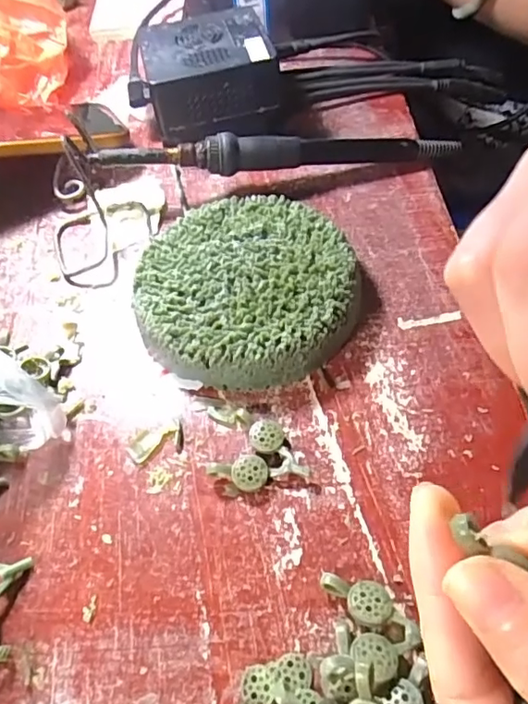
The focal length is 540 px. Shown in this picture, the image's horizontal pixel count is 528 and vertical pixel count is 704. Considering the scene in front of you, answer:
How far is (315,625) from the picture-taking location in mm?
184

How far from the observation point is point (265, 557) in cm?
19.8

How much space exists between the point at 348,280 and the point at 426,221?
77 mm

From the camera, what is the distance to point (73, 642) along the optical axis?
18.7 cm

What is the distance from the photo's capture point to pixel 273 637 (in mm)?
183

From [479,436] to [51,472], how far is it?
0.173 m

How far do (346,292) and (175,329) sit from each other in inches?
3.02

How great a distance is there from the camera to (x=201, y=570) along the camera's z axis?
0.197 meters

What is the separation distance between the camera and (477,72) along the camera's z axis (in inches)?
14.85

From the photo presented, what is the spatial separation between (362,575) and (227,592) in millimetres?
47

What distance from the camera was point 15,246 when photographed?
0.302 metres

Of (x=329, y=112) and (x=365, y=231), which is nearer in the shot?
(x=365, y=231)

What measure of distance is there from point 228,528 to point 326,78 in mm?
296

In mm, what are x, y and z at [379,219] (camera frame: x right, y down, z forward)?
(62, -72, 293)

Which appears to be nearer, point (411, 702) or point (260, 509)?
point (411, 702)

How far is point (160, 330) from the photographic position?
234mm

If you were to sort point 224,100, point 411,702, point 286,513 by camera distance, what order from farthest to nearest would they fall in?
point 224,100, point 286,513, point 411,702

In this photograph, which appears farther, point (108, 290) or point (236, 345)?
point (108, 290)

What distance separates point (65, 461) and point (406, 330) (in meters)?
0.160

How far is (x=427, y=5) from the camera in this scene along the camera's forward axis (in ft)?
1.493

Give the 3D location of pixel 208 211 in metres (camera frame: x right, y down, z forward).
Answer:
(-0.028, -0.071, 0.271)

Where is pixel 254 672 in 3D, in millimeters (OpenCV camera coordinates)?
(-3, 102, 176)

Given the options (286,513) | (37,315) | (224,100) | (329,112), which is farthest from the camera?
(329,112)
